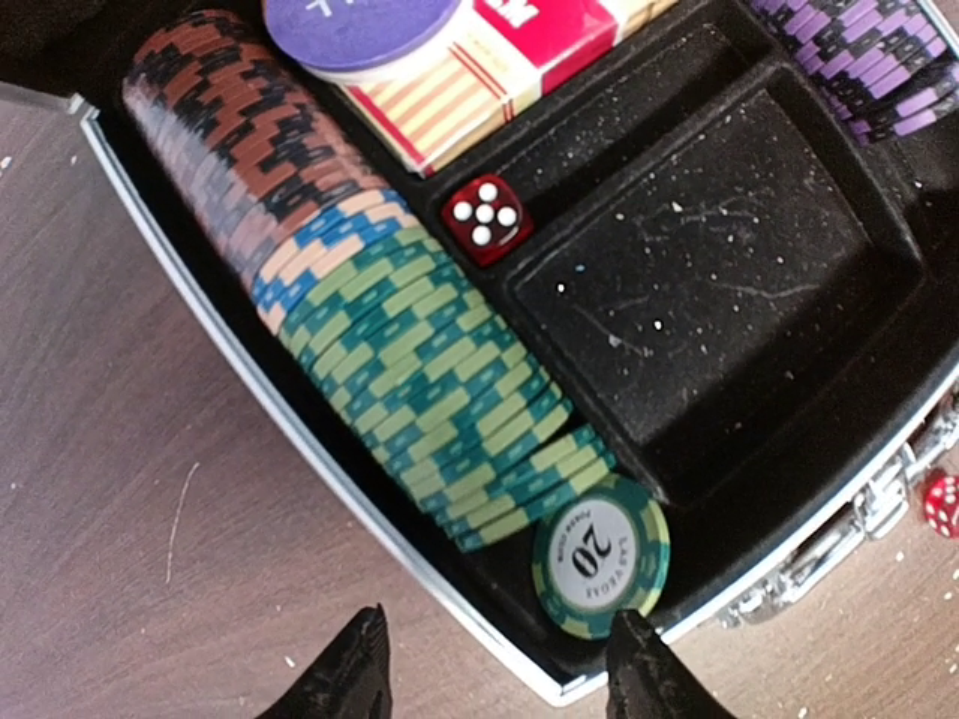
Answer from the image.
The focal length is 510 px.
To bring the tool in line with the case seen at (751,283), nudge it right.
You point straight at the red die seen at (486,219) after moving 3 mm left and 73 mm up.
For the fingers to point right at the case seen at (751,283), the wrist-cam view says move up.
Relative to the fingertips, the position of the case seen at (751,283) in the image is higher.
